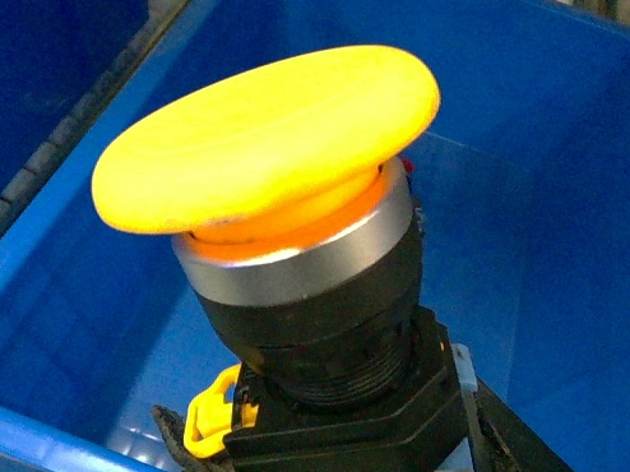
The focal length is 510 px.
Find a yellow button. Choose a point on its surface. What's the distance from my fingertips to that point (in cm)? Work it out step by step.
Where the fingertips would meet: at (365, 394), depth: about 10.0 cm
Yellow button: at (276, 147), depth: about 5.7 cm
Forward = object depth - fingertip depth = 5.7 - 10.0 = -4.3 cm
Right of the fingertips: about -1.3 cm
Down from the fingertips: about -3.7 cm
Total distance = sqrt(forward^2 + right^2 + down^2) = sqrt((-4.3)^2 + (-1.3)^2 + (-3.7)^2) = 5.8 cm
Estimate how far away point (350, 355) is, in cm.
6.8
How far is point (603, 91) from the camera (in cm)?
44.7
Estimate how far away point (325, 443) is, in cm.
7.3
